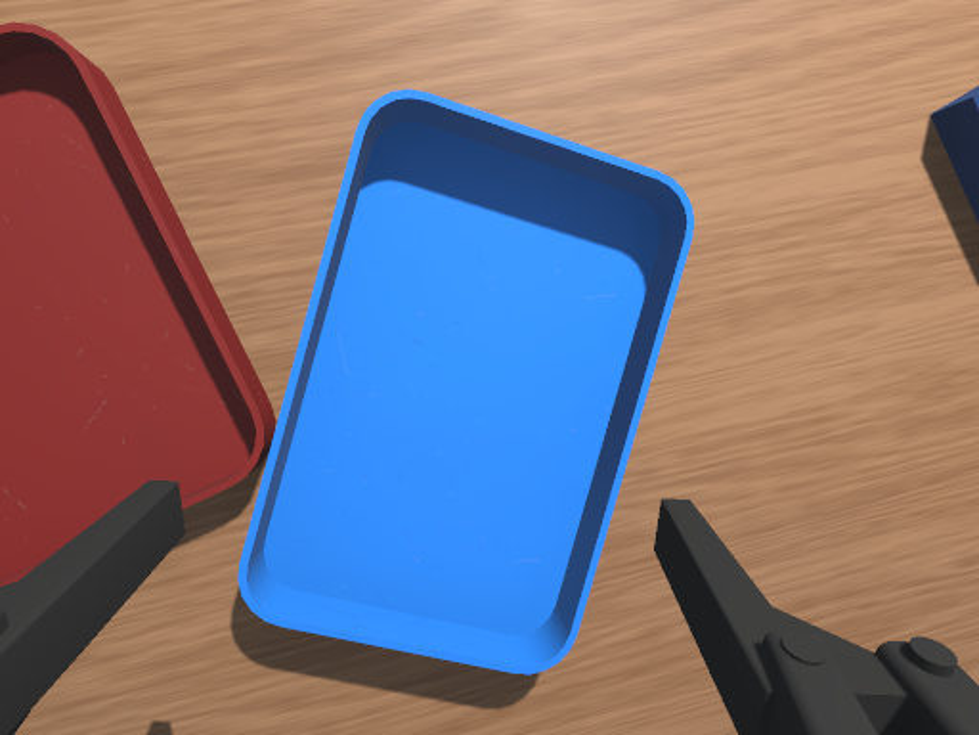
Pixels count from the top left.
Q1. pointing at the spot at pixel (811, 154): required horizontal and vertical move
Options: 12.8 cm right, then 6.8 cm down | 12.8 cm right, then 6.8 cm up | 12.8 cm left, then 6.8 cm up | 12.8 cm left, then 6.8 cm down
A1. 12.8 cm right, then 6.8 cm up

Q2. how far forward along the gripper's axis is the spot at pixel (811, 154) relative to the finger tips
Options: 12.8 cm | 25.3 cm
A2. 12.8 cm

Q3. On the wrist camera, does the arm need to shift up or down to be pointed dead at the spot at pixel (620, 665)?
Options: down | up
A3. down

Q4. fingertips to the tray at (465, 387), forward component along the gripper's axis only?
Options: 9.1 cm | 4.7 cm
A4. 9.1 cm

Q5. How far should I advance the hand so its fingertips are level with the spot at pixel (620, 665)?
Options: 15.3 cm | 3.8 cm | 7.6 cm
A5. 7.6 cm

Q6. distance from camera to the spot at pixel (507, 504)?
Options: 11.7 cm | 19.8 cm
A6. 19.8 cm

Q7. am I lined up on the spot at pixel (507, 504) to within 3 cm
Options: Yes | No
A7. No

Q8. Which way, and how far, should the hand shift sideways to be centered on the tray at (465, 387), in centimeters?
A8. 0.5 cm right.

